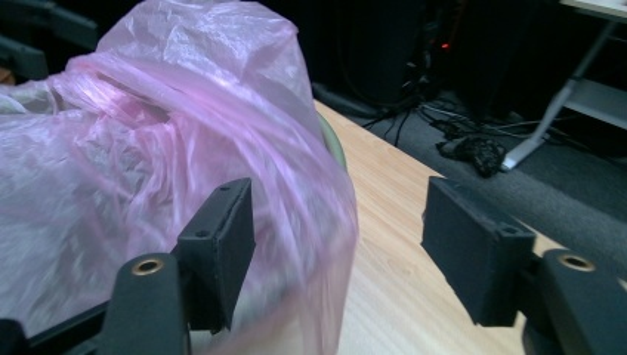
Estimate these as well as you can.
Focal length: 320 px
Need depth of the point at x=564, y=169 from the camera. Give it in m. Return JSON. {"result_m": 1.596}
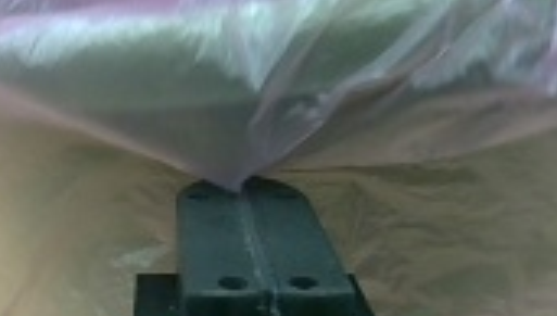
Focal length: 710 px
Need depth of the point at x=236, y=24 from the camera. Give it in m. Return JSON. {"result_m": 0.108}
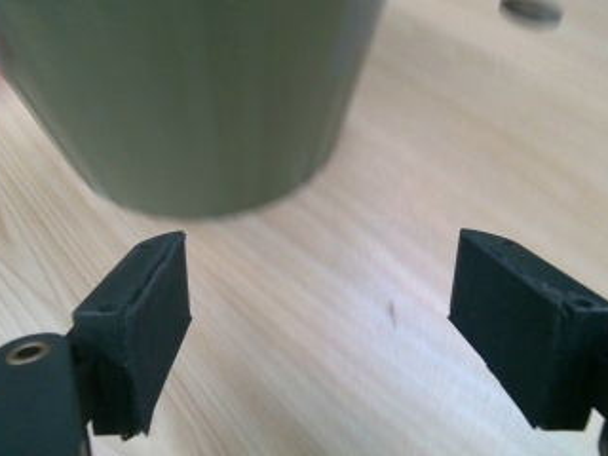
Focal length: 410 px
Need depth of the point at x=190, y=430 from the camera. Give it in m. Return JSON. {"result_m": 0.151}
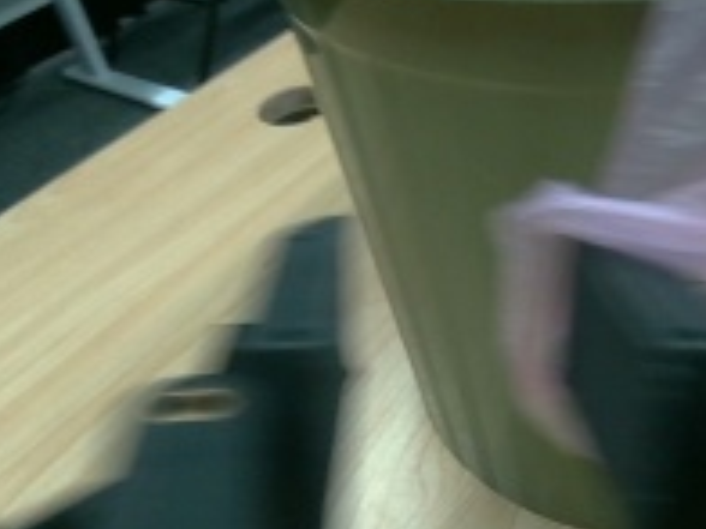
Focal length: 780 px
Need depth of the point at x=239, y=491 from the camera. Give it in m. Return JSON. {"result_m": 0.062}
